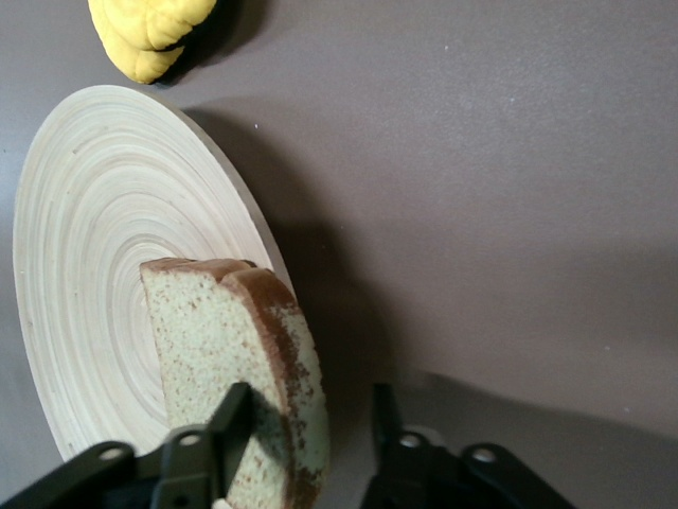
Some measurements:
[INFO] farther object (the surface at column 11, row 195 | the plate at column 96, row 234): surface at column 11, row 195
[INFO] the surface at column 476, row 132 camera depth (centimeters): 15.0
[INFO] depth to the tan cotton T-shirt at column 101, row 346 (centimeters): not visible
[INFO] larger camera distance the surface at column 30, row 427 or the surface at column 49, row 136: surface at column 30, row 427
